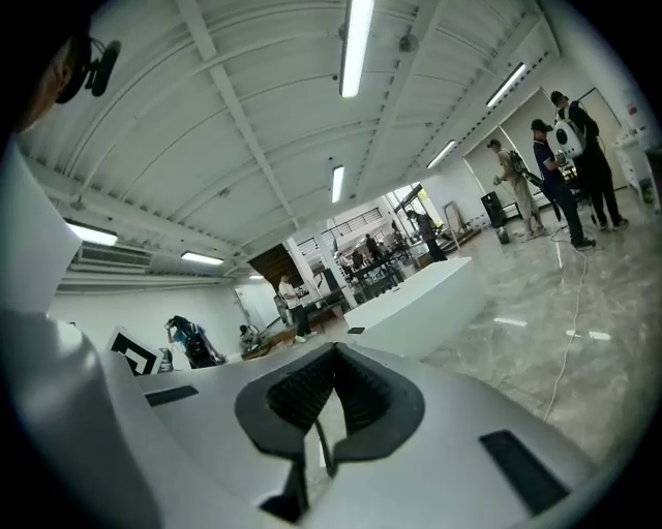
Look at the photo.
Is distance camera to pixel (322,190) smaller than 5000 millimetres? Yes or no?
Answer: Yes.
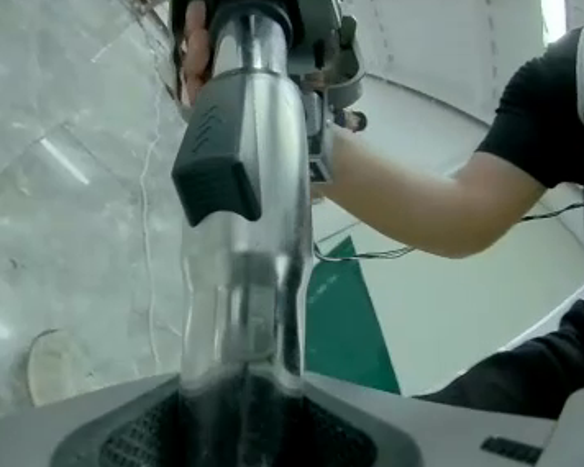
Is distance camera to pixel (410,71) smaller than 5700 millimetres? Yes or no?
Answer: Yes.
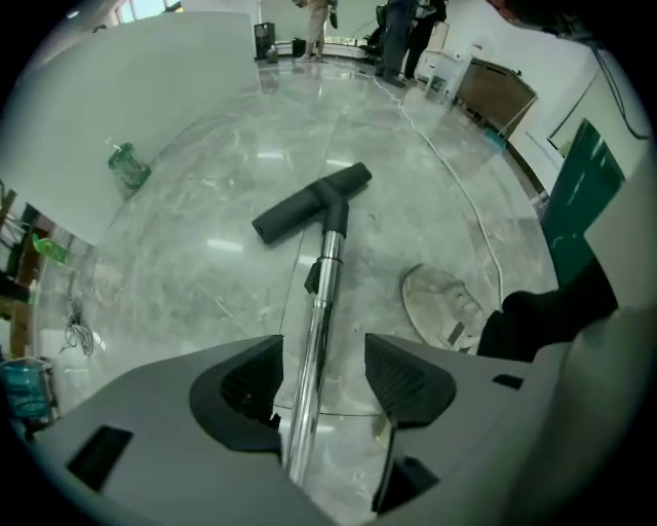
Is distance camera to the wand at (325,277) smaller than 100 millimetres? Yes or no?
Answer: No.
